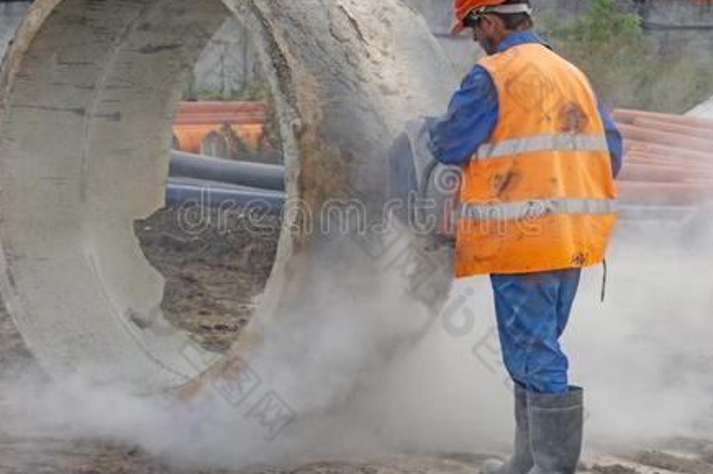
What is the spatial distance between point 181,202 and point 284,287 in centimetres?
467

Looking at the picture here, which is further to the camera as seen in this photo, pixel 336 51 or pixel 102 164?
pixel 102 164

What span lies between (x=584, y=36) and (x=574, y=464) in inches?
411

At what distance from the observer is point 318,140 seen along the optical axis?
199 inches

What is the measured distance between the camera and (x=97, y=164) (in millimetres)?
6851

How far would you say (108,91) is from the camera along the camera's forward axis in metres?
6.79

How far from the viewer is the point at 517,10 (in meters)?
4.86

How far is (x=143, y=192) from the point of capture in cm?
707

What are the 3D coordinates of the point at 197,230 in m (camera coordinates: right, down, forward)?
(-1.02, -0.04, 9.51)

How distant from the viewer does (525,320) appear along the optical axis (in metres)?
4.68

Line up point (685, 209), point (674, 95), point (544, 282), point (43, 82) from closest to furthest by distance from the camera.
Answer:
point (544, 282) → point (43, 82) → point (685, 209) → point (674, 95)

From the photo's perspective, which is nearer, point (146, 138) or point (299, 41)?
point (299, 41)

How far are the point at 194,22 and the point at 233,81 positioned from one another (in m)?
8.56

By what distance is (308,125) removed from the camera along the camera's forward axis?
5040mm

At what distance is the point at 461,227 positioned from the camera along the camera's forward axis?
481 cm

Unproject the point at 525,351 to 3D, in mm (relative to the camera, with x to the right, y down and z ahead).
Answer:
(537, 365, 4715)

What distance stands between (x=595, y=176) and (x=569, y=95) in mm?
275

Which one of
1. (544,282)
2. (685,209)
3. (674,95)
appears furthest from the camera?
(674,95)

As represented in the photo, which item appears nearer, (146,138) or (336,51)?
(336,51)

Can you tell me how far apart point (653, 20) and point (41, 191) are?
9.93 m

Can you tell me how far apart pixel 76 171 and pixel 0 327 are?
940 millimetres

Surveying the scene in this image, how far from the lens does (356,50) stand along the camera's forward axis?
536 centimetres

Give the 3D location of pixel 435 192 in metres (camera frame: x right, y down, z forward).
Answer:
(0.26, -0.15, 4.94)
